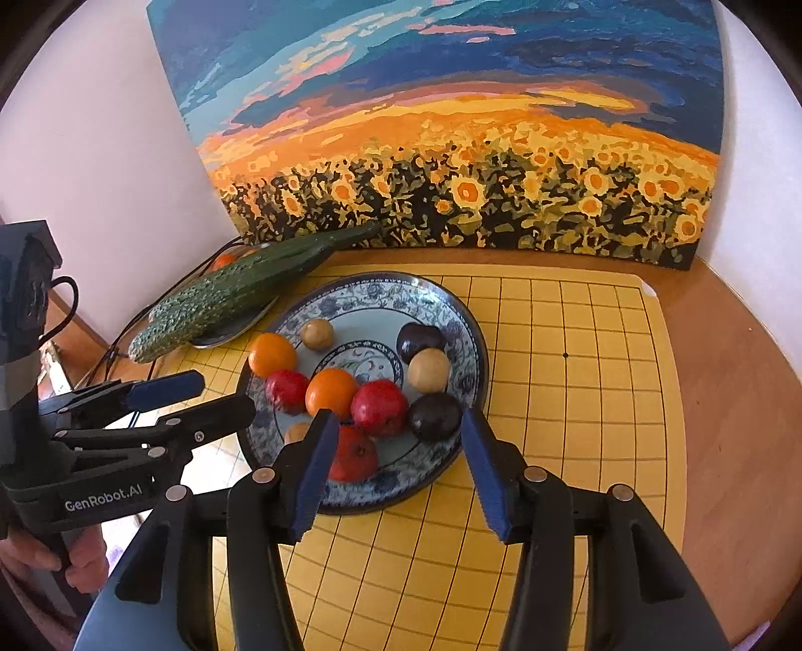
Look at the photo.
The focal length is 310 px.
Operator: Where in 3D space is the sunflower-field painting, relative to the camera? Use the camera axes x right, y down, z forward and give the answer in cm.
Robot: 9.5, -14.6, 16.0
